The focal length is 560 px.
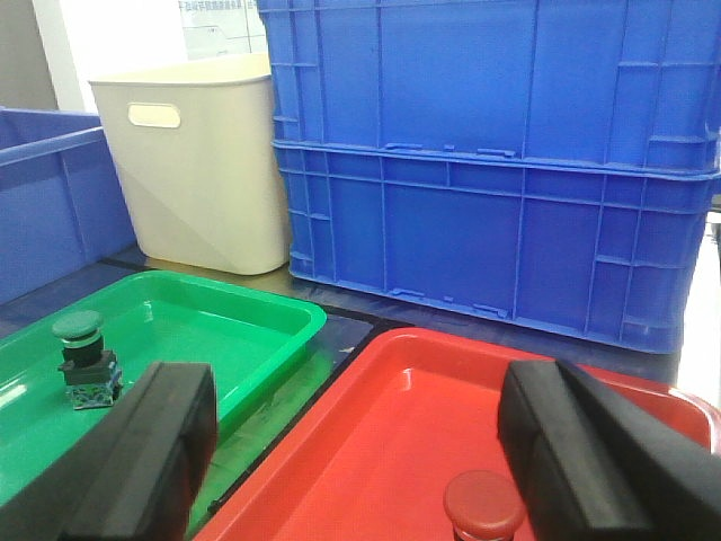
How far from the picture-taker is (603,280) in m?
0.487

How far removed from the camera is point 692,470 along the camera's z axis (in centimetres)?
7.0

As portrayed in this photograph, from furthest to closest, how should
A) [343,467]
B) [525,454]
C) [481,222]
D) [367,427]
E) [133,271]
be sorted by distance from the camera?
1. [133,271]
2. [481,222]
3. [367,427]
4. [343,467]
5. [525,454]

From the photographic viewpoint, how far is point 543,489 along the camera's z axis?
0.087 meters

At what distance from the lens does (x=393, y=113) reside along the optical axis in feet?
1.723

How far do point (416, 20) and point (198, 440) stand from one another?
45.6 centimetres

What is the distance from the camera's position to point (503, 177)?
49.4 centimetres

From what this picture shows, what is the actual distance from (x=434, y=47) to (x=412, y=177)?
0.118m

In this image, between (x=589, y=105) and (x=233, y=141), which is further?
(x=233, y=141)

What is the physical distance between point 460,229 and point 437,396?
0.166 m

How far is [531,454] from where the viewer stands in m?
0.094

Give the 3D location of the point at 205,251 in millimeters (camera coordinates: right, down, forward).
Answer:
(-189, -1, 683)

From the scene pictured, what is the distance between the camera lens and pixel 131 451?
83mm

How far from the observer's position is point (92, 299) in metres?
0.584

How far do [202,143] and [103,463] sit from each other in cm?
56.4

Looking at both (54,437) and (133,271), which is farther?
(133,271)

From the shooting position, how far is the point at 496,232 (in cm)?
51.9

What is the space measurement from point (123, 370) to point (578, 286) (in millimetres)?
419

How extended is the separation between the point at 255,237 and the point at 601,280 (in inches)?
14.74

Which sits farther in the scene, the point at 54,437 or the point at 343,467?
the point at 54,437

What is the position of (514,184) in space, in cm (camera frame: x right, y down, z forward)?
(13.5, -6.1, 49.1)

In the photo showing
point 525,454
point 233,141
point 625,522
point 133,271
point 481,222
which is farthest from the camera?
point 133,271

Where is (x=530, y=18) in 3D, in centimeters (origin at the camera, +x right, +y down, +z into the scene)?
(13.3, -18.4, 43.9)
